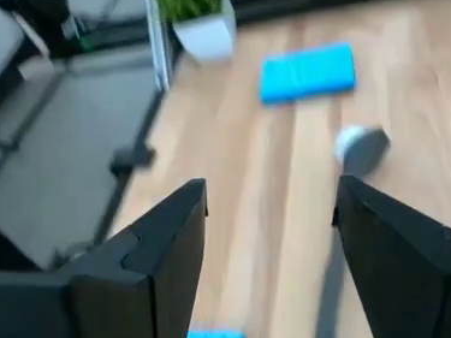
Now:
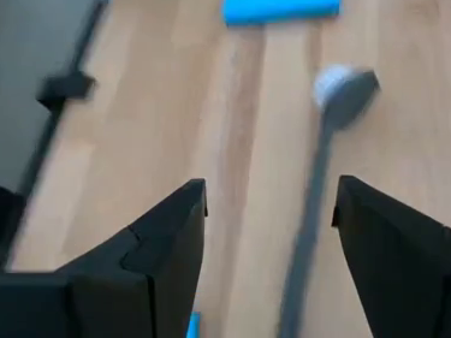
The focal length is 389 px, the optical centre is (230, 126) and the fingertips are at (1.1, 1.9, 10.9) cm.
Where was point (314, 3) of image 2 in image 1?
[333, 81]
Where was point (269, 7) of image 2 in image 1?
[297, 87]
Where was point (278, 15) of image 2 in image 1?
[304, 92]
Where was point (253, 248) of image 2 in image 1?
[289, 280]
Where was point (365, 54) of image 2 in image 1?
[377, 119]
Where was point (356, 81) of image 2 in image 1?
[368, 136]
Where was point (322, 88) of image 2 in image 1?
[341, 144]
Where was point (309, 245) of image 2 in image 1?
[337, 276]
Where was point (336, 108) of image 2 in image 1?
[352, 159]
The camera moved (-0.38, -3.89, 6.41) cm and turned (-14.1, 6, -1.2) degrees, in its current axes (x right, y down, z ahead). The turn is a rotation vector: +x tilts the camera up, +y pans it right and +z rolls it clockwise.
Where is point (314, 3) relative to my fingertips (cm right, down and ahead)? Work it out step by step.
Match in image 1: (333, 81)
Lens distortion: small, but the point shifts too little to triangulate reliably
Depth by eye ≈ 33.3 cm
Right of the camera = (x − centre x) × depth ÷ focal length = (314 − 230) × 33.3 ÷ 389 = 7.2 cm
Down from the camera = (y − centre y) × depth ÷ focal length = (3 − 126) × 33.3 ÷ 389 = -10.5 cm
Offset = (right, down, depth) − fingertips = (7.2, -10.5, 33.3) − (1.1, 1.9, 10.9) = (6.1, -12.4, 22.4) cm
Between the fingers? no
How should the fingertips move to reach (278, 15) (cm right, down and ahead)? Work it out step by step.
Match in image 1: (304, 92)
Lens distortion: small, but the point shifts too little to triangulate reliably
Depth by eye ≈ 34.4 cm
Right of the camera = (x − centre x) × depth ÷ focal length = (278 − 230) × 34.4 ÷ 389 = 4.2 cm
Down from the camera = (y − centre y) × depth ÷ focal length = (15 − 126) × 34.4 ÷ 389 = -9.8 cm
Offset = (right, down, depth) − fingertips = (4.2, -9.8, 34.4) − (1.1, 1.9, 10.9) = (3.1, -11.7, 23.5) cm
Between the fingers? no
